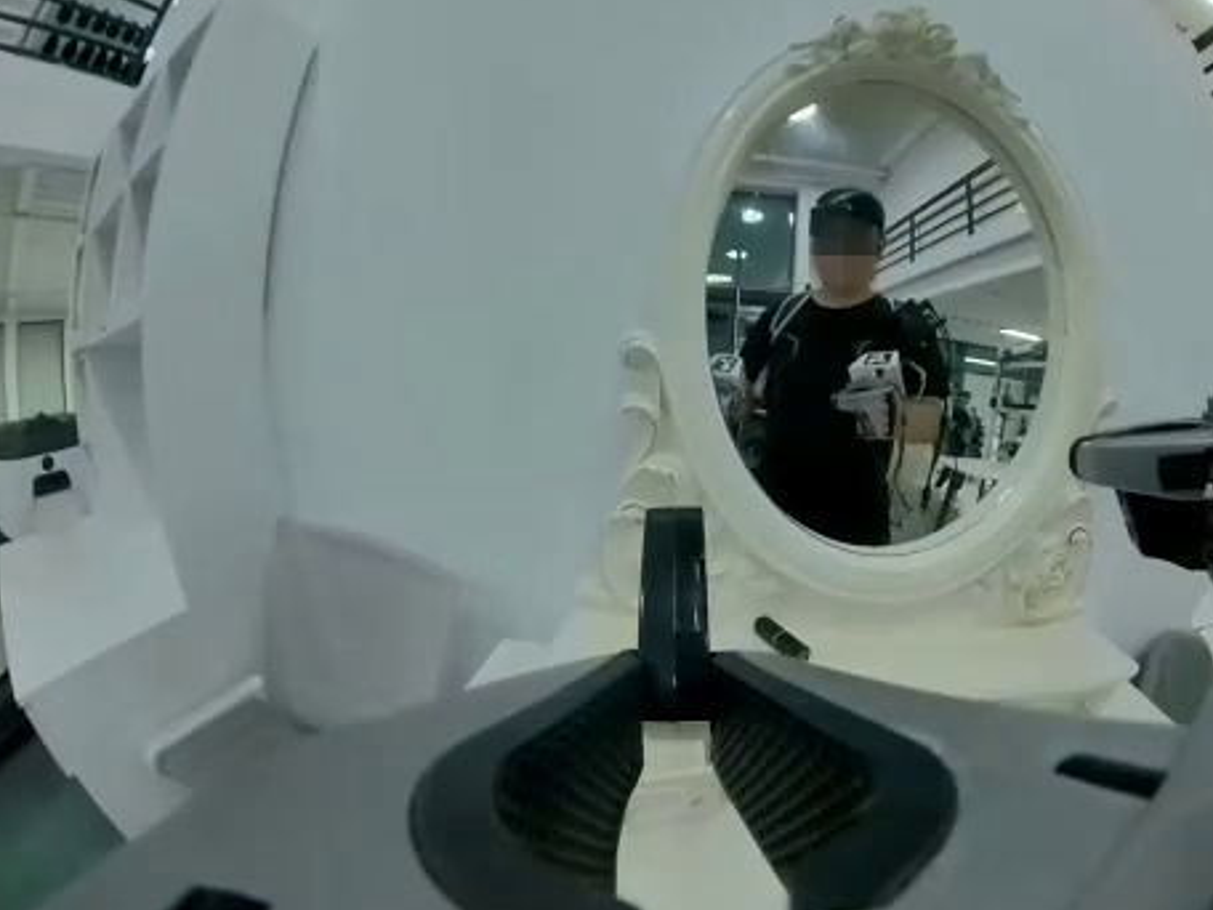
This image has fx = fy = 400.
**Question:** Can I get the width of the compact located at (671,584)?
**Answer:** A grasp on the compact located at (671,584) requires a jaw opening of about 0.019 meters.

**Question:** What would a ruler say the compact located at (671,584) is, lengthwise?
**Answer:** Measured end to end, the compact located at (671,584) is approximately 0.064 meters.

